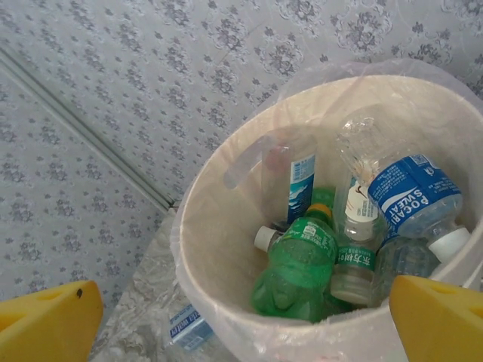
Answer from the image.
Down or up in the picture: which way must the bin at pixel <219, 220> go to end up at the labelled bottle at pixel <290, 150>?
Up
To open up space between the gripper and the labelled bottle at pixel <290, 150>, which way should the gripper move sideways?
Left
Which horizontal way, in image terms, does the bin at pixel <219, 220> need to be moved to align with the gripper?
Right
